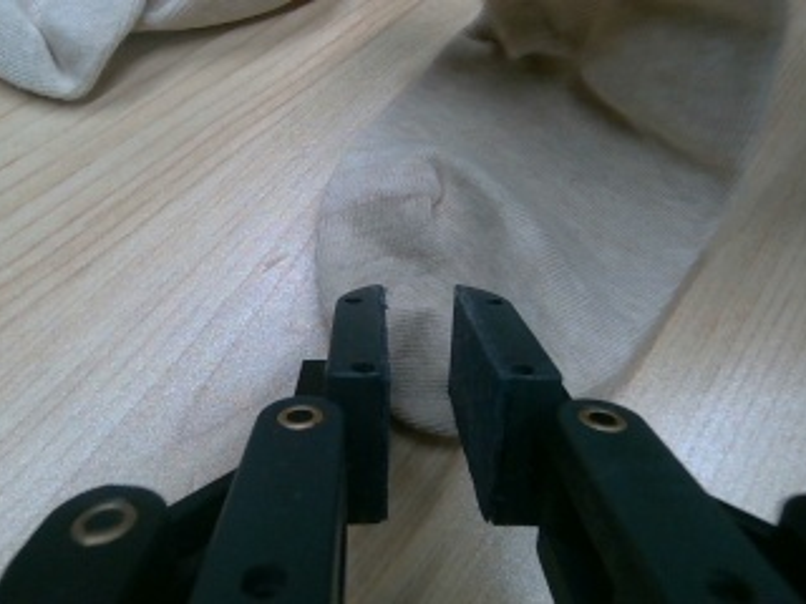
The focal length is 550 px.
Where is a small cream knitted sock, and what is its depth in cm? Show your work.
Position in the image: (530, 184)
Opposite edges: (401, 97), (688, 270)
Size in pixels = √((688 - 401)² + (270 - 97)²) = 335 px
Physical size ≈ 8.4 cm
Depth = focal length × physical size / size in pixels = 550 × 8.4 / 335 = 13.8 cm
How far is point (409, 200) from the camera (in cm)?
11.6
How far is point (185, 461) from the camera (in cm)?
10.6
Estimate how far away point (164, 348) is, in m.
0.116
